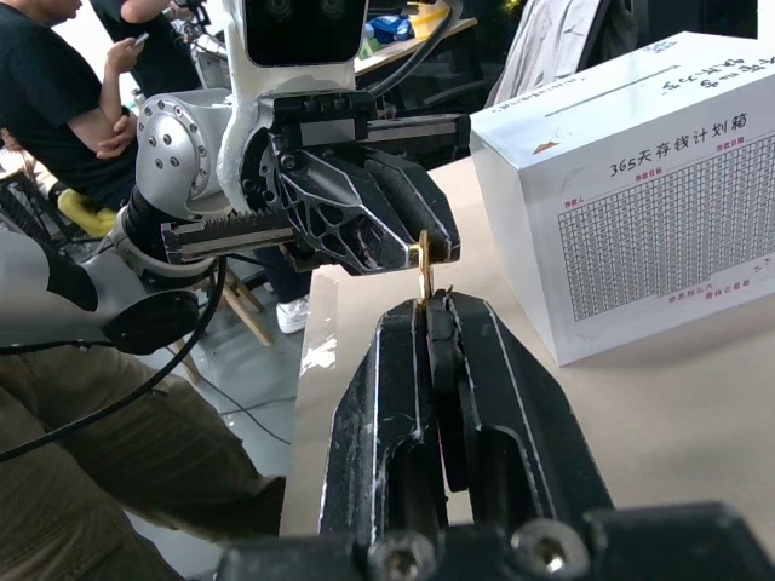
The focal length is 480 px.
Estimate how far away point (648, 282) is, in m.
0.284
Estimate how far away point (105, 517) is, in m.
0.416
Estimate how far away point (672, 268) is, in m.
0.280
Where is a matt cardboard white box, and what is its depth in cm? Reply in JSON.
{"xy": [625, 174], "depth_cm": 25.3}
